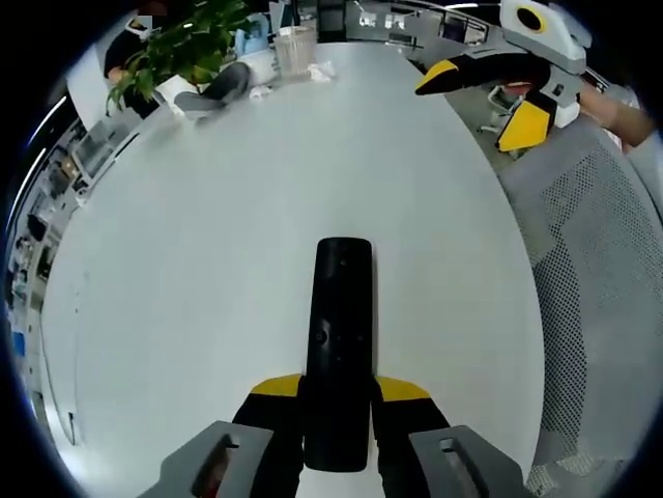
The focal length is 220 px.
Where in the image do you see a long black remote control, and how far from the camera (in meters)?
(340, 342), 0.109 meters

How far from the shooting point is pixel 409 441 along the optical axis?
5.5 cm

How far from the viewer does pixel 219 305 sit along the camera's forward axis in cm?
14.4

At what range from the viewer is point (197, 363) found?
0.412ft

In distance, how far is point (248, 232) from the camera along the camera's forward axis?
0.170 metres

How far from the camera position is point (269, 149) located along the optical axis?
0.219m

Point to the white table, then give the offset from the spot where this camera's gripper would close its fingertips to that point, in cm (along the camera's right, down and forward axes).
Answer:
[207, 259], offset (-11.3, -5.8, 3.6)

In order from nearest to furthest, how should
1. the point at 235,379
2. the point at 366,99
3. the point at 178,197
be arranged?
the point at 235,379
the point at 178,197
the point at 366,99

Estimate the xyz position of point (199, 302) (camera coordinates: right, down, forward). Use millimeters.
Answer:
(-114, 27, 145)

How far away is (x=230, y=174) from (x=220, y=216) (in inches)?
2.39

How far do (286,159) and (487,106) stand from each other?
3.411m

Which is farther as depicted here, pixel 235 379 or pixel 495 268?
pixel 495 268

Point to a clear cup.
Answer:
(296, 44)

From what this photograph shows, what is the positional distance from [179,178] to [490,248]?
365 mm

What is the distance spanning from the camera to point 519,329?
13.0 centimetres

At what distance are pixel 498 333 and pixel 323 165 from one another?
8.51 inches

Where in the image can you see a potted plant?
(176, 47)

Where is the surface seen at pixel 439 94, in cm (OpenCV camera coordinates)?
(19.6, -35.3, 30.9)

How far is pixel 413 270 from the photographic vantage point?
0.502ft

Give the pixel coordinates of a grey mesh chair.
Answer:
[591,291]

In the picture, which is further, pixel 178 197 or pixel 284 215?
pixel 178 197

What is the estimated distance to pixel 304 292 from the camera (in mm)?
148
